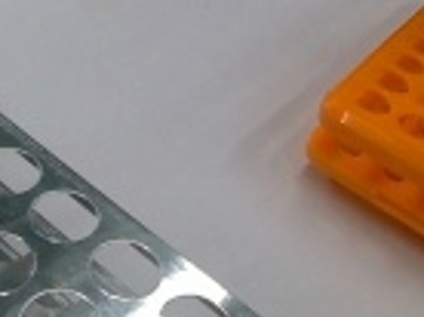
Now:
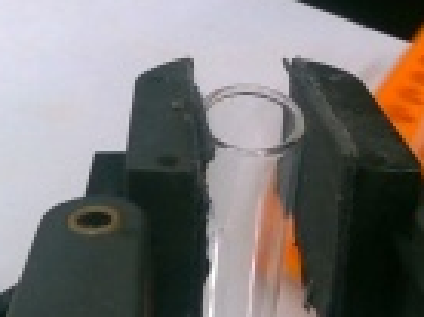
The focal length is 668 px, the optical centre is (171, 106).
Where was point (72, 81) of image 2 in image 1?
out of view
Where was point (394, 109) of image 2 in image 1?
out of view
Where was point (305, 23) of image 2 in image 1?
out of view
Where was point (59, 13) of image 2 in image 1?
out of view
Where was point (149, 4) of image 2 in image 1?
out of view
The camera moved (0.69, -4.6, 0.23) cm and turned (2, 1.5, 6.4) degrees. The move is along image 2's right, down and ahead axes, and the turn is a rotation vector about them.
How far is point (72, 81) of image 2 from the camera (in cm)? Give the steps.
Match in image 1: out of view, so can't triangulate
Depth by eye ≈ 43.4 cm
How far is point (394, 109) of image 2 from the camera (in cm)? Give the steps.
Match in image 1: out of view, so can't triangulate
Depth by eye ≈ 36.2 cm
